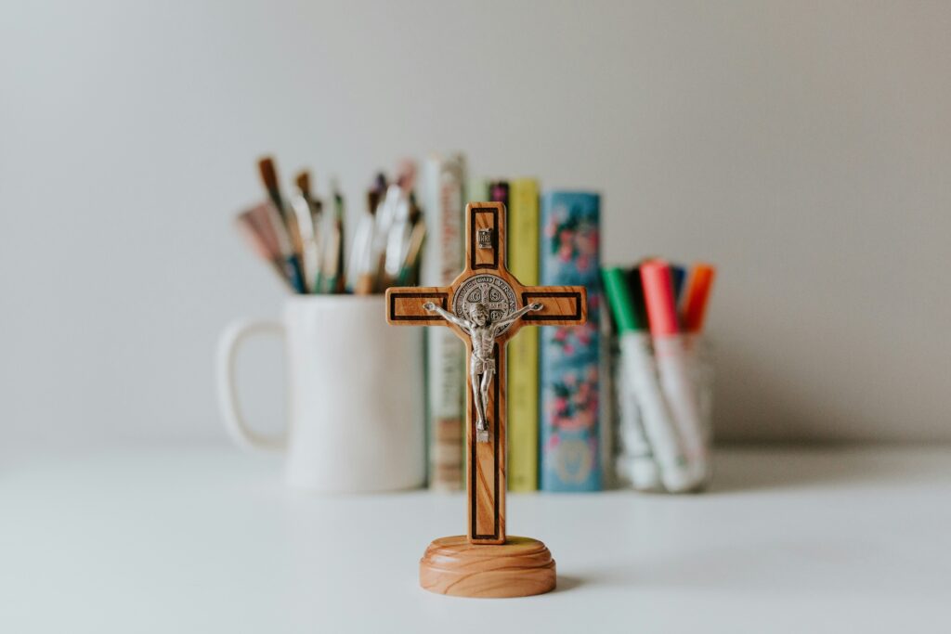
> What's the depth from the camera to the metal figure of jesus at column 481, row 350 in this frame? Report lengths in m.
Roughly 0.743 metres from the viewpoint.
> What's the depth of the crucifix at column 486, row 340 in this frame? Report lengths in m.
Roughly 0.744 metres from the viewpoint.
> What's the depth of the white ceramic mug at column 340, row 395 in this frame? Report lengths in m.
Roughly 0.932 metres from the viewpoint.
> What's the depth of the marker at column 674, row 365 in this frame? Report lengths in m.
Roughly 0.928 metres from the viewpoint.
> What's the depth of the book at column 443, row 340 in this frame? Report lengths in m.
Roughly 0.945 metres from the viewpoint.
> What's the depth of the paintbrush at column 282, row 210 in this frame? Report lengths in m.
Roughly 0.959 metres from the viewpoint.
